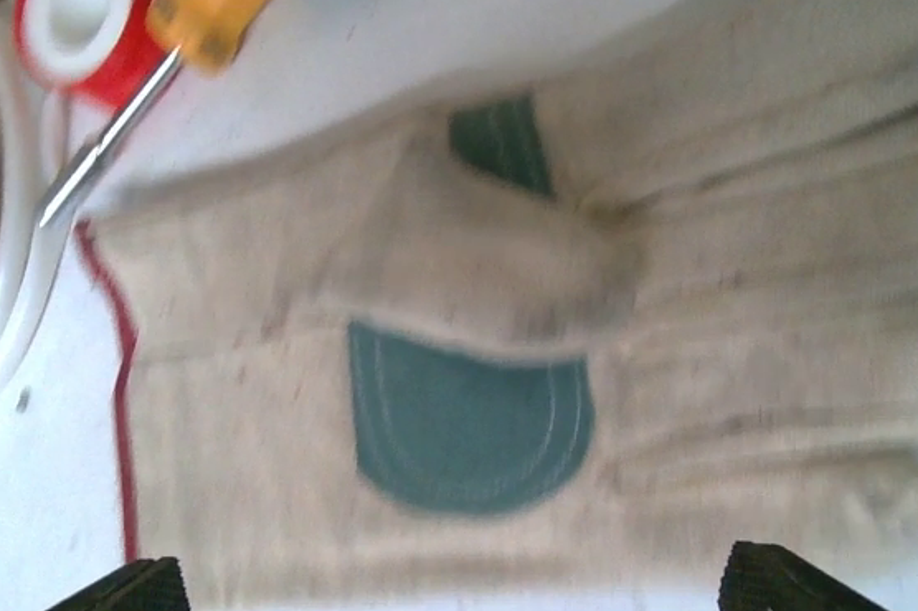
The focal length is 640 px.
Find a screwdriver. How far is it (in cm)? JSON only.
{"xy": [200, 18], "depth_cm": 19.4}
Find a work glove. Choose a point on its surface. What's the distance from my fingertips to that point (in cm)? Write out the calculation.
Where the fingertips would meet: pixel (442, 583), depth ≈ 9.6 cm
Work glove: pixel (615, 322), depth ≈ 15.4 cm
Ahead = object depth − fingertip depth = 15.4 − 9.6 = 5.8 cm
Right of the fingertips ≈ 4.2 cm
Down from the fingertips ≈ -4.2 cm
Straight-line distance = √(ahead² + right² + down²) = √(5.8² + 4.2² + (-4.2)²) = 8.3 cm
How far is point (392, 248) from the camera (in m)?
0.17
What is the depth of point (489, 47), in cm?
18.5
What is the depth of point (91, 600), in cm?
7.8
